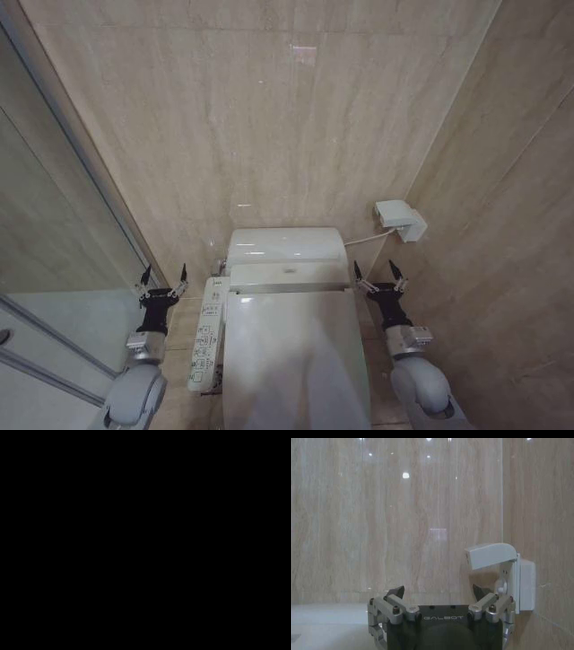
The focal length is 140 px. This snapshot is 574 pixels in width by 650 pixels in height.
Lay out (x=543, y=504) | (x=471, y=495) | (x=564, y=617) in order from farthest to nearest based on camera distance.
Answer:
(x=471, y=495), (x=543, y=504), (x=564, y=617)

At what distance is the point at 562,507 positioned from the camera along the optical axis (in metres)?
0.271

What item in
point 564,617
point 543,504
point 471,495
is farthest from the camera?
point 471,495

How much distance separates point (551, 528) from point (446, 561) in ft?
0.880

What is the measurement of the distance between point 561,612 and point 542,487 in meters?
0.205

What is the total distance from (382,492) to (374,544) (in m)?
0.127

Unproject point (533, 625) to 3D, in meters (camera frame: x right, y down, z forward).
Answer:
(0.242, 0.145, 0.340)

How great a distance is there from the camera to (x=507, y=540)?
0.438 meters

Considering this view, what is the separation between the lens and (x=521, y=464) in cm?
40.1

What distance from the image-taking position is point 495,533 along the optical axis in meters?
0.448

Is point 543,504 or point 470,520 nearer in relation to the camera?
point 543,504

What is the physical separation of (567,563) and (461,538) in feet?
0.820

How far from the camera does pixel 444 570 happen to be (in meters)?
0.452

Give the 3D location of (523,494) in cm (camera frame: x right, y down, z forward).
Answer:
(25.0, -10.7, 39.0)

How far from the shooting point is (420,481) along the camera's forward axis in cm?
44.3

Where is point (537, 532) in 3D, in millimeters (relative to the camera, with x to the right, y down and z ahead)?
(245, -23, 331)

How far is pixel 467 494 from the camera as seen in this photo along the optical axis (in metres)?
0.439

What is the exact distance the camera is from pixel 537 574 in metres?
0.326

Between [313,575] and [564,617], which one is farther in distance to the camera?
[313,575]

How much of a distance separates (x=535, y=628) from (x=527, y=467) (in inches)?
12.14

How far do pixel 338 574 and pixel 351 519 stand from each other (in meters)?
0.139

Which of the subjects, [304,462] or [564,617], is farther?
[304,462]

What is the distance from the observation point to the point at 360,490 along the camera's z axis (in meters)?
0.452
